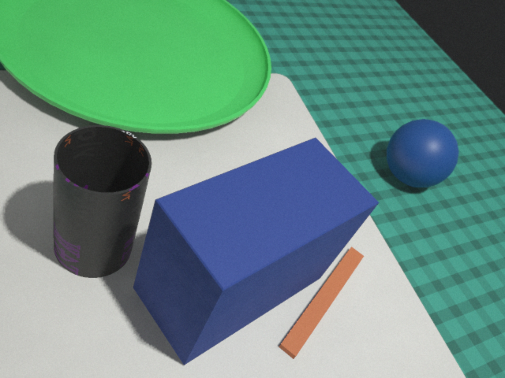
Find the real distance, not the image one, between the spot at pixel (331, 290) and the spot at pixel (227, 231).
14.5cm
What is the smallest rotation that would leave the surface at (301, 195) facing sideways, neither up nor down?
90°
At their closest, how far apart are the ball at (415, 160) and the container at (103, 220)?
25.6cm
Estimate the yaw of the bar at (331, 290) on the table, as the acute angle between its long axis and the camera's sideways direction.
55°
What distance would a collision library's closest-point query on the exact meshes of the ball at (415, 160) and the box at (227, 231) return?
14.0cm
